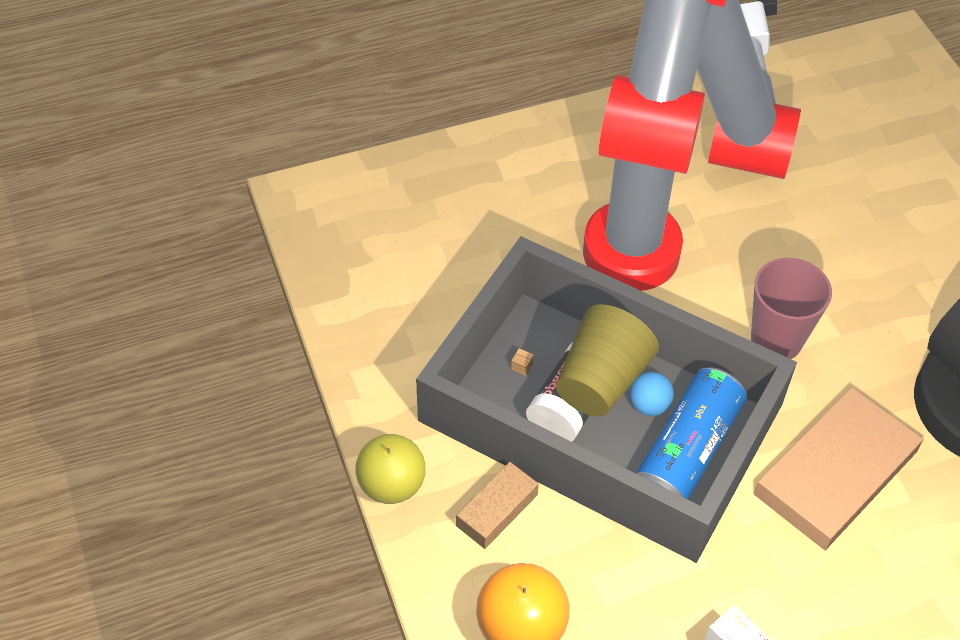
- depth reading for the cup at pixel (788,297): 4.7 feet
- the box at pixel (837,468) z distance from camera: 4.3 feet
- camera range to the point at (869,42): 5.6 feet
